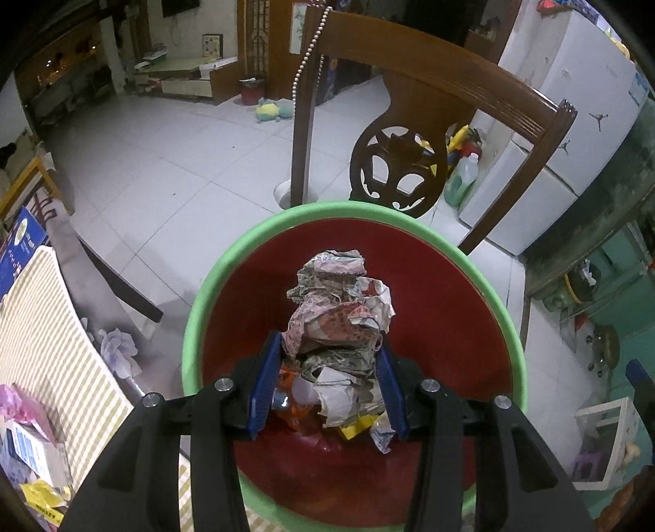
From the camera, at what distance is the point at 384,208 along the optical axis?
202 mm

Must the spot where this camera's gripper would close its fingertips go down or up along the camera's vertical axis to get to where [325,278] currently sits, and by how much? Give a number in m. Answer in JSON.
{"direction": "up", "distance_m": 0.033}

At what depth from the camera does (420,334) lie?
0.835 feet

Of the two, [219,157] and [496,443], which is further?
[219,157]

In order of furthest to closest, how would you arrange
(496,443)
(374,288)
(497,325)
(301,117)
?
(301,117) > (497,325) > (374,288) > (496,443)

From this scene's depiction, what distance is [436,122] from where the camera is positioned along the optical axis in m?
0.294

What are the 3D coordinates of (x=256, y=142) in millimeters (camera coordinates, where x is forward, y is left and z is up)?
(1451, 468, 881)

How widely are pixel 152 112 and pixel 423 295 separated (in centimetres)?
291.4

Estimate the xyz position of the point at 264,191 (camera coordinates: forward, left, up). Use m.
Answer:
(1.246, 0.330, 0.446)

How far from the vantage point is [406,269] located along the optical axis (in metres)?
0.232

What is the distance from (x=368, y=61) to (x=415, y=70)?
68mm

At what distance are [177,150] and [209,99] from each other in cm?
88.1

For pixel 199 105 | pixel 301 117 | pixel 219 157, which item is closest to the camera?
pixel 301 117

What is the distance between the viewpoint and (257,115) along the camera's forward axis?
1.567 meters

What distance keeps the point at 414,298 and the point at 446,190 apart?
1394 mm

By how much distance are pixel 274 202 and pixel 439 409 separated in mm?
1257

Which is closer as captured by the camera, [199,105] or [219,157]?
[219,157]

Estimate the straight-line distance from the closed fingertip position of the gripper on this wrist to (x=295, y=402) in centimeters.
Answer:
14.3

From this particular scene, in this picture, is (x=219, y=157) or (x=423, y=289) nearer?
(x=423, y=289)

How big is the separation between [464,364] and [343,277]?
0.161m

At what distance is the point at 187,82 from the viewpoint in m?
1.591

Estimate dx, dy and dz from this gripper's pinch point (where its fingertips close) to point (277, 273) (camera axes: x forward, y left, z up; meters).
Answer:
(0.071, 0.040, 0.037)

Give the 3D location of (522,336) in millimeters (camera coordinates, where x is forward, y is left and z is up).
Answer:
(1008, -1026, -317)

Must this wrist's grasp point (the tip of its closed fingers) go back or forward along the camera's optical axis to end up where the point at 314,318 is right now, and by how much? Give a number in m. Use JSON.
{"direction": "back", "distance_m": 0.026}

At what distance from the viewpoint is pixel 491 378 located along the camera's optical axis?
164 millimetres

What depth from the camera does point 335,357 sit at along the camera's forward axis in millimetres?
104

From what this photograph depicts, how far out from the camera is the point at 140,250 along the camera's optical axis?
1003 mm
